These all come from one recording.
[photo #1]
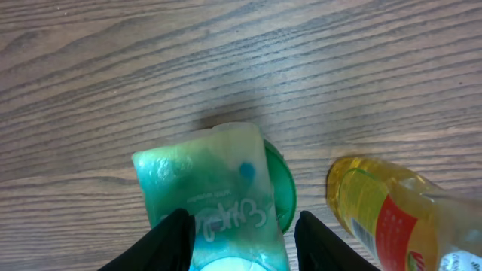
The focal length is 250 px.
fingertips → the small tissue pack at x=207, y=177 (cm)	2
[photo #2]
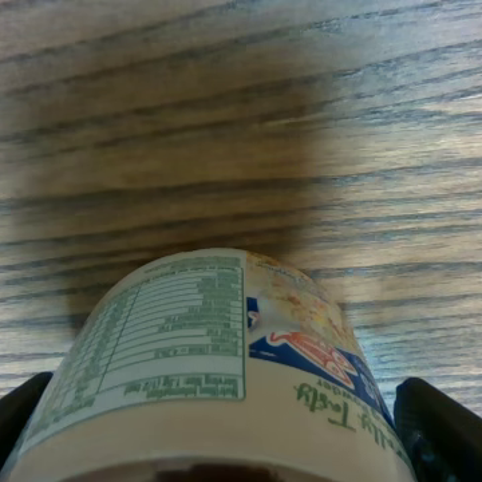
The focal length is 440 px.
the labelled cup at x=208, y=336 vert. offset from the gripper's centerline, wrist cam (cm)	3 up
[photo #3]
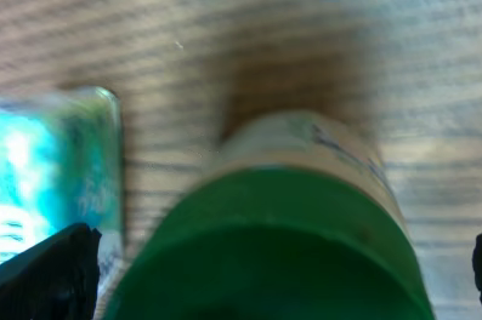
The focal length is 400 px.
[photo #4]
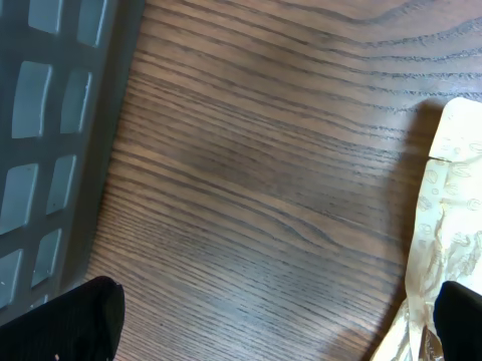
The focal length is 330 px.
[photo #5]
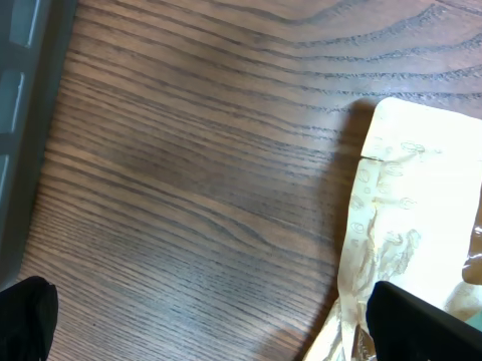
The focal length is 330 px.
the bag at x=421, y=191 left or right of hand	right
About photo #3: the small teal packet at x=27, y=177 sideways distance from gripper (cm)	7 left
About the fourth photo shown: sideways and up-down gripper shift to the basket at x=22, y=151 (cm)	9 left, 3 up
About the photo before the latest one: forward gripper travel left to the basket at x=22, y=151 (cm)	3
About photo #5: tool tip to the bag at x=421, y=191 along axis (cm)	4
